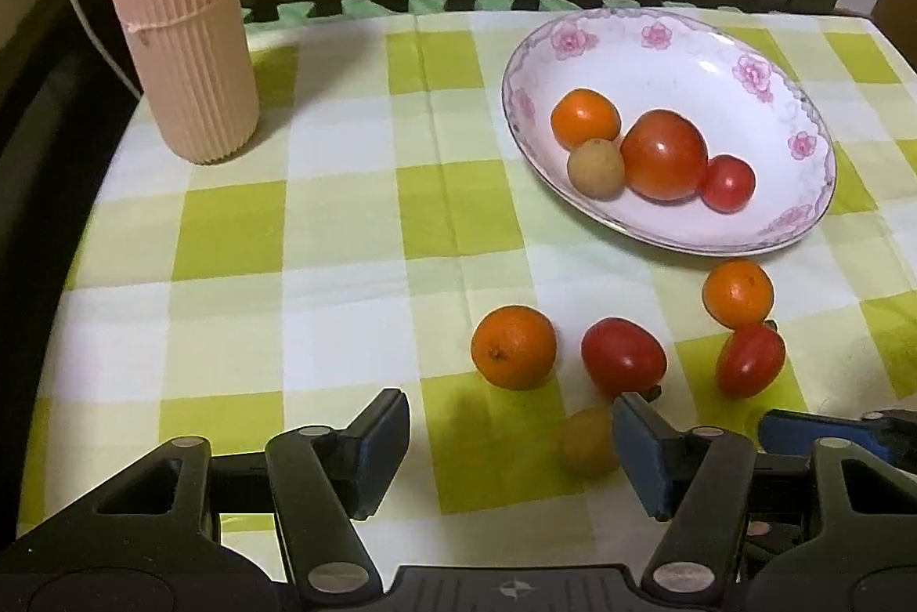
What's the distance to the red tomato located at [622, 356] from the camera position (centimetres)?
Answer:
Around 22.2 centimetres.
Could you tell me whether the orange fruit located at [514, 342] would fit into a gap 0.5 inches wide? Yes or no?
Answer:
No.
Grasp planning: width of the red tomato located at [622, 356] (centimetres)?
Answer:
Around 2.9 centimetres.
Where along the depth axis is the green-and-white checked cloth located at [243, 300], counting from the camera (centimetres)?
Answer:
Around 23.9 centimetres.
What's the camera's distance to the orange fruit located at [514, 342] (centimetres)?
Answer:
Around 21.6 centimetres.
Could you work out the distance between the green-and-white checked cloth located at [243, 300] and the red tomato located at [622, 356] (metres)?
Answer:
Around 0.163 metres.
